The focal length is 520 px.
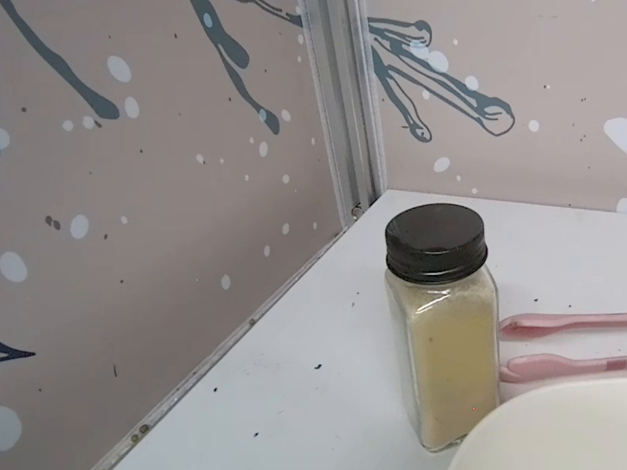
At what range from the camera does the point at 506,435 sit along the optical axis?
6.25 inches

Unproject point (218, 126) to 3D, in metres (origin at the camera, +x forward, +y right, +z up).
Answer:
(0.421, -0.060, 0.071)

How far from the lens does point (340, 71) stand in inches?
19.80

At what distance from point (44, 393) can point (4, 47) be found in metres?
0.166

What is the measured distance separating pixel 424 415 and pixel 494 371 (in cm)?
3.7

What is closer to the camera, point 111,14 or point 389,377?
point 389,377

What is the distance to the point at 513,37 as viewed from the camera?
42.8 centimetres

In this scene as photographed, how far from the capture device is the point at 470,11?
439 mm

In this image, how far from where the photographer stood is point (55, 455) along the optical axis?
34.3 centimetres

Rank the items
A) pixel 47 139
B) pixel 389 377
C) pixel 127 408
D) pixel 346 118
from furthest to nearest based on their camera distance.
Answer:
pixel 346 118, pixel 127 408, pixel 47 139, pixel 389 377

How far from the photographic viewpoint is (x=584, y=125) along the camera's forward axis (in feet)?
1.379

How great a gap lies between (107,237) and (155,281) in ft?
0.139

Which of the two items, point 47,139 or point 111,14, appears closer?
point 47,139

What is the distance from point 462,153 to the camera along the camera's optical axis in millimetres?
495

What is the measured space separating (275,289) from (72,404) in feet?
0.583

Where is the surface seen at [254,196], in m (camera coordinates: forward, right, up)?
(0.457, -0.040, 0.027)

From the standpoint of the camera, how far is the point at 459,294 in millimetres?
203

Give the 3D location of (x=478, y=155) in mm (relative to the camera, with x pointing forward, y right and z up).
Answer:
(485, 158, 73)

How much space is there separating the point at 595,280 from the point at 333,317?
183mm

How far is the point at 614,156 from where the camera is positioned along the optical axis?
0.414m

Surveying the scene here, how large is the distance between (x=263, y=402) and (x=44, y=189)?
6.05 inches

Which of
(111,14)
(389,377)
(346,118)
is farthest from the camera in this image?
(346,118)
